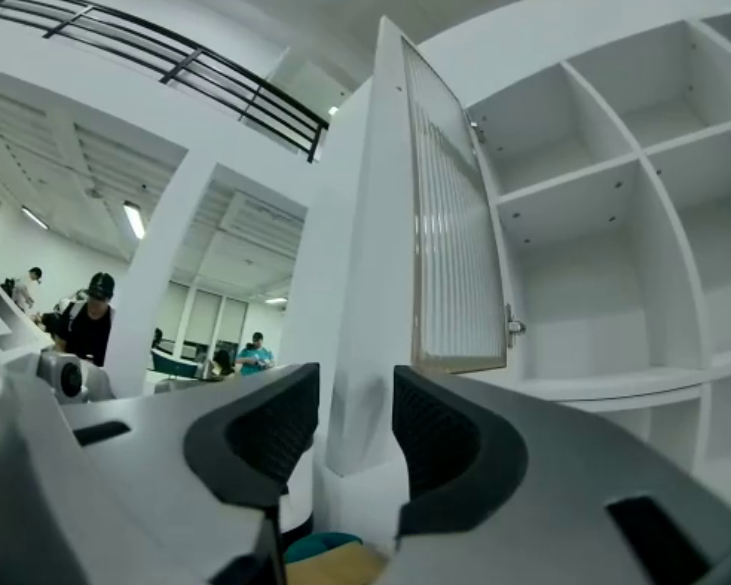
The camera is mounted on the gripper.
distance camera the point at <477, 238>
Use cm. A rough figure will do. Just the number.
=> 26
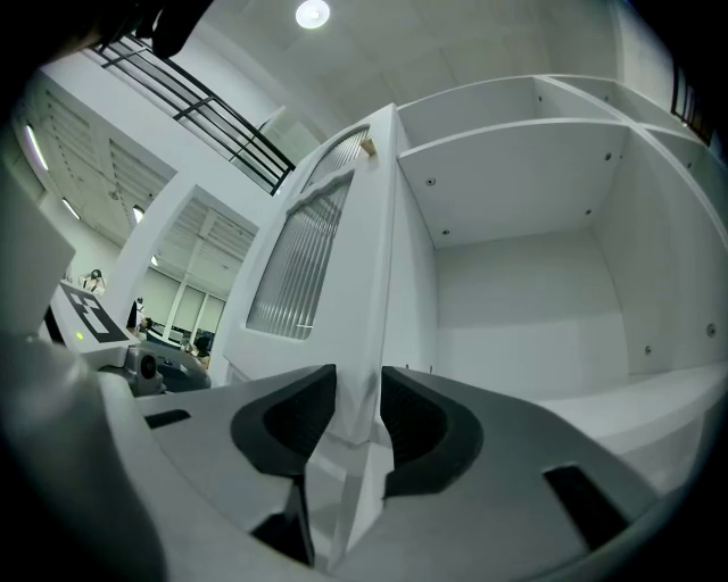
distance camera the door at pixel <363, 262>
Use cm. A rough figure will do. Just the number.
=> 14
